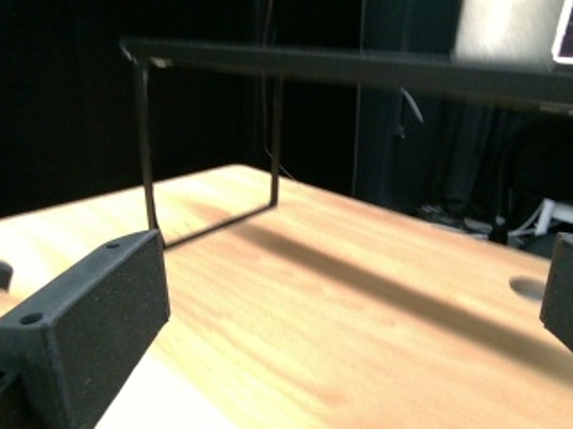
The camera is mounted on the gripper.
[request] Give me the range from the camera to the point at column 335, row 283.
A. 285 millimeters B. 625 millimeters
[reply] A.
[request] Give me the range from the camera to the point at column 8, row 285.
A. 257 millimeters B. 427 millimeters
[reply] A.
[request] Give me the range from the camera to the point at column 235, row 18.
A. 2683 millimeters B. 1908 millimeters C. 1357 millimeters D. 966 millimeters
[reply] C.
[request] Give me the range from the camera to the point at column 418, row 410.
A. 64 millimeters B. 181 millimeters C. 107 millimeters D. 304 millimeters
[reply] B.
[request] Give me the range from the camera to the point at column 307, row 195.
A. 248 millimeters B. 462 millimeters
[reply] B.
[request] Give me the range from the camera to the point at column 188, row 260.
A. 313 millimeters B. 144 millimeters
[reply] A.
[request] How far is the point at column 142, row 208 from me, looking through this camera?
A. 1988 millimeters B. 910 millimeters C. 4344 millimeters D. 416 millimeters
[reply] D.
[request] How much distance lies between the point at column 8, row 285 and the point at column 335, row 283, point to point?
A. 150 millimeters B. 212 millimeters C. 423 millimeters D. 300 millimeters
[reply] B.
